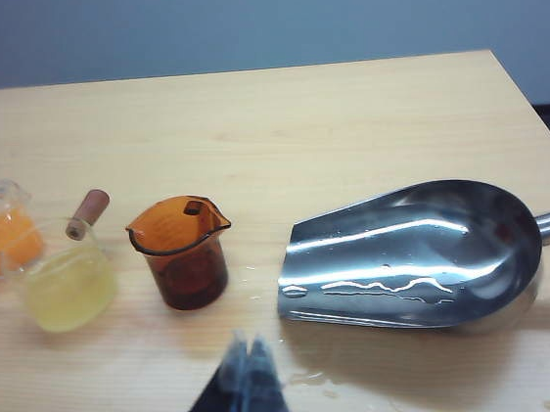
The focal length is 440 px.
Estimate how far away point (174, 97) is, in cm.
61.6
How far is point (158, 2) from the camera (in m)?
1.13
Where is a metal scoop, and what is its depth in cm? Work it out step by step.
Location: (413, 255)
Edges: (287, 246), (541, 260)
Size in pixels = √((541 - 287)² + (260 - 246)²) = 254 px
Actual size ≈ 16.1 cm
Depth = focal length · actual size / size in pixels = 440 · 16.1 / 254 = 27.9 cm
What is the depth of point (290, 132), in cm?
50.2
